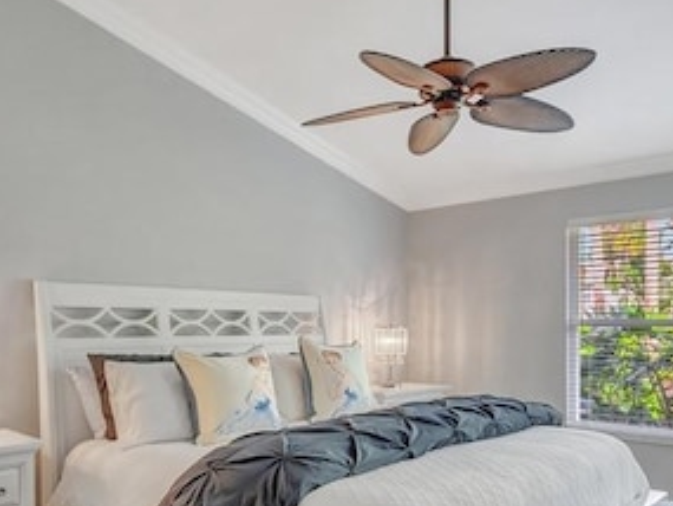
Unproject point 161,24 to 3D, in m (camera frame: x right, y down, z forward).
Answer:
(-0.98, -1.25, 3.81)

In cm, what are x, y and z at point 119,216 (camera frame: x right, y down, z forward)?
(-123, -18, 371)

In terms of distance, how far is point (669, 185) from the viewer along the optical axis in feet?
14.2

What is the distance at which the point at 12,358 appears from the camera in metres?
3.21

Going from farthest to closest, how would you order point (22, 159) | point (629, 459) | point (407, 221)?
point (407, 221)
point (22, 159)
point (629, 459)

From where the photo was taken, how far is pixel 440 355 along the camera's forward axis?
5383 mm

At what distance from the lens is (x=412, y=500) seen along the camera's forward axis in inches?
71.7

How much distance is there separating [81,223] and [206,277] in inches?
34.0

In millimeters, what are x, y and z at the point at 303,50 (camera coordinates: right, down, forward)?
(-181, -1107, 3770)

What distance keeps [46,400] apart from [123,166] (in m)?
1.38

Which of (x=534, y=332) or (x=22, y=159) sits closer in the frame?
(x=22, y=159)

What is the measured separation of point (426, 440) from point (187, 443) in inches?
46.1

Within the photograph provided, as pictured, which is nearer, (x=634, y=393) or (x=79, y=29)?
(x=79, y=29)

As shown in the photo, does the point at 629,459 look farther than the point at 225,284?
No

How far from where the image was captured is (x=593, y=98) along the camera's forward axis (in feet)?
12.3

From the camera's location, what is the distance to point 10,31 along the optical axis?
339 centimetres

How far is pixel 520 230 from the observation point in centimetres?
502

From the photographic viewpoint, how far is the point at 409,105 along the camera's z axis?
2557 millimetres

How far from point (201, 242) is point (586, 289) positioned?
109 inches

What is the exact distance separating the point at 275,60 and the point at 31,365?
218 cm

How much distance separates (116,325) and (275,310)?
1160 mm

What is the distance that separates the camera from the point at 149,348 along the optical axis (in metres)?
3.62

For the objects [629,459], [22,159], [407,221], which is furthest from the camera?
[407,221]
